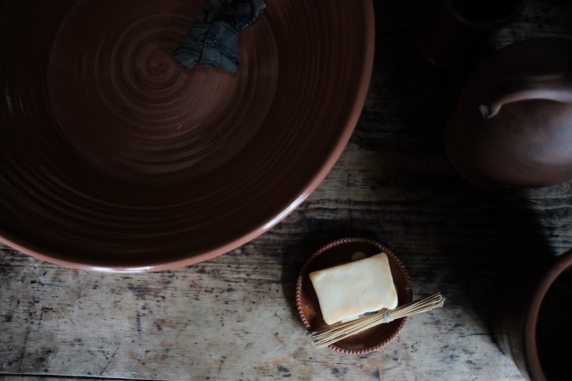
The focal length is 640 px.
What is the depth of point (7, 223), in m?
0.647
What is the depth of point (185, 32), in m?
0.771
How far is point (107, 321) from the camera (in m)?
0.748
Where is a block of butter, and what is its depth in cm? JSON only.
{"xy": [355, 288], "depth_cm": 71.1}
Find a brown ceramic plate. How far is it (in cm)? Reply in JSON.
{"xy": [342, 257], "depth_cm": 73.7}
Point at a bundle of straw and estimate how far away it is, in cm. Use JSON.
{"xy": [374, 320], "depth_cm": 71.0}
